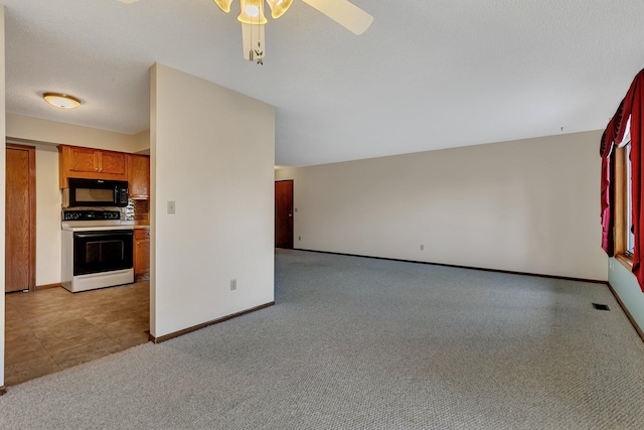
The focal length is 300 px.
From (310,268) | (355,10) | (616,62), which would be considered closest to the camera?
(355,10)

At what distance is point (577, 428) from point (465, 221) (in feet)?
14.6

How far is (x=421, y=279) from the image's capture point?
4.80 metres

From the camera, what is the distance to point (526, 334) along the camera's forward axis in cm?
268

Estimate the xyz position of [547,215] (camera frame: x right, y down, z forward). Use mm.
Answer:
(3607, 0, 4816)

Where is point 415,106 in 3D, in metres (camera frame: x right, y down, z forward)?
(1.07, -1.25, 3.46)

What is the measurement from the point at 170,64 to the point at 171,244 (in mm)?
1486

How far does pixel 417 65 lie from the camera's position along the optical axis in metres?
2.49

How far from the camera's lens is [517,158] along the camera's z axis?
5.05 metres

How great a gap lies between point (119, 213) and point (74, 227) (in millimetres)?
610

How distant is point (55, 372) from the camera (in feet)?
6.80

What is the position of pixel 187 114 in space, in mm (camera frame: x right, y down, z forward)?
(-1184, -887, 2658)

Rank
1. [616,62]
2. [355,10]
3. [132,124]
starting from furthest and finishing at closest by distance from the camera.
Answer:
[132,124]
[616,62]
[355,10]

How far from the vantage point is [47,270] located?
4.31 meters

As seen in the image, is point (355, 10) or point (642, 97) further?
point (642, 97)

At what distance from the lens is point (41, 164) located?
168 inches

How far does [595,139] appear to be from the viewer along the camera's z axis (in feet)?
14.6

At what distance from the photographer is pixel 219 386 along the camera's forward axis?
1896 millimetres

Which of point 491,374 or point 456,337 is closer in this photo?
point 491,374

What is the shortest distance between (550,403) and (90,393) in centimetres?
271

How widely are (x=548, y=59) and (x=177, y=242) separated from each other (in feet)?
11.0

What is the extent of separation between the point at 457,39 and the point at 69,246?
5.14 metres

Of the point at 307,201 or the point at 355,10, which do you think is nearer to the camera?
the point at 355,10
